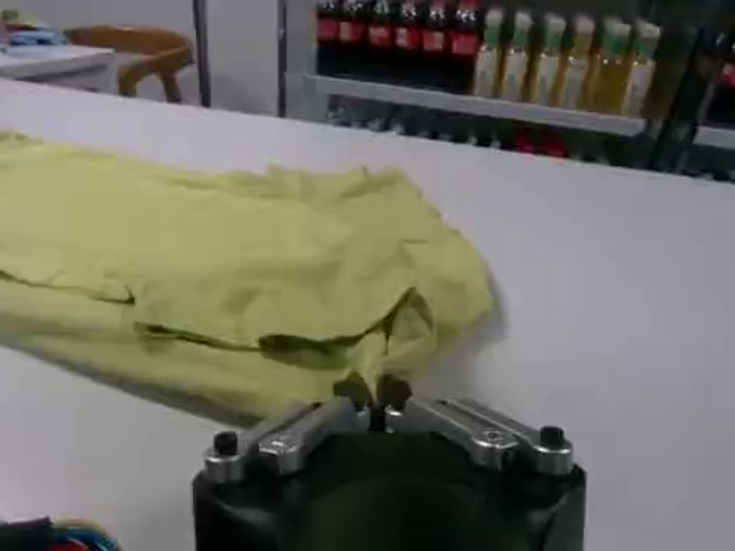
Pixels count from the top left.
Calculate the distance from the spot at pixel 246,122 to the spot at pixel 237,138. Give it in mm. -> 82
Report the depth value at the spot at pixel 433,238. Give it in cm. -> 37.2
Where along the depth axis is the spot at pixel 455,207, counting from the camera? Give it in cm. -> 46.8
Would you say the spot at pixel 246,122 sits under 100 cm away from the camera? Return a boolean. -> true
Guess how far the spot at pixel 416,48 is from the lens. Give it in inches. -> 50.7
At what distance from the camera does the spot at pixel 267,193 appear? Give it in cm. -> 42.9
